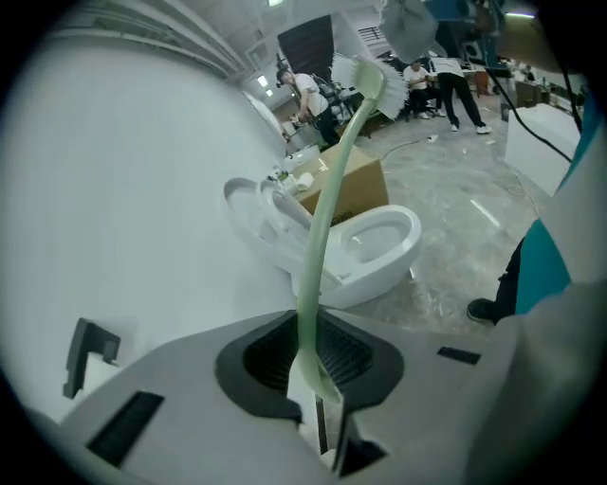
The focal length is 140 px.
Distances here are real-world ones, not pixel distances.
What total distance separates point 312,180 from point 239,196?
1.660 ft

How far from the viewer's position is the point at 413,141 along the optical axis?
1492 mm

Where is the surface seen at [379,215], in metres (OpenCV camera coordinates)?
(0.403, -0.142, 0.704)

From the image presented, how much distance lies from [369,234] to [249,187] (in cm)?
67.1

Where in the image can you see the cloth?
(408, 28)

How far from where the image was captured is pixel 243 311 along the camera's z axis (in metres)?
0.537

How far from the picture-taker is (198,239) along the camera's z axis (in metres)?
0.488

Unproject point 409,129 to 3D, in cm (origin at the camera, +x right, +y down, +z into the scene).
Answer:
(179.2, -192.8, 173.1)

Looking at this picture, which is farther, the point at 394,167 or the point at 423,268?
the point at 394,167

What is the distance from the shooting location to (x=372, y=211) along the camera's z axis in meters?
0.729

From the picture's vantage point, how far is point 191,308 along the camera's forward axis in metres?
0.363

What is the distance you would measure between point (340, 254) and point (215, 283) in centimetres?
56.8

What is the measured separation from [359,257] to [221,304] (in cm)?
72.6

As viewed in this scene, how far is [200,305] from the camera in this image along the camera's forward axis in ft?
1.297

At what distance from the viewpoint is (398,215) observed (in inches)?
25.34

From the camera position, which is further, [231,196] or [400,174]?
[400,174]

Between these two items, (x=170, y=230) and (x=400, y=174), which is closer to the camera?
(x=170, y=230)

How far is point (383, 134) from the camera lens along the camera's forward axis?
2.010 meters
